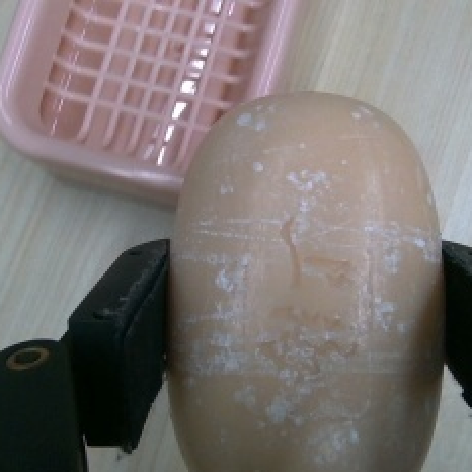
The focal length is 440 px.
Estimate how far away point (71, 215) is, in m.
0.162
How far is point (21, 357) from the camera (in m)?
0.067
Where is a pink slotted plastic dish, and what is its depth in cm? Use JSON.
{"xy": [126, 71], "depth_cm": 15.4}
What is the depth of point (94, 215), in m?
0.162
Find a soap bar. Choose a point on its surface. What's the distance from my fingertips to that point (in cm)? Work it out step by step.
Where the fingertips would meet: at (298, 272), depth ≈ 11.4 cm
Soap bar: at (304, 355), depth ≈ 7.2 cm
Forward = object depth - fingertip depth = 7.2 - 11.4 = -4.2 cm
Right of the fingertips ≈ -0.3 cm
Down from the fingertips ≈ 1.1 cm
Total distance = √(forward² + right² + down²) = √((-4.2)² + (-0.3)² + 1.1²) = 4.4 cm
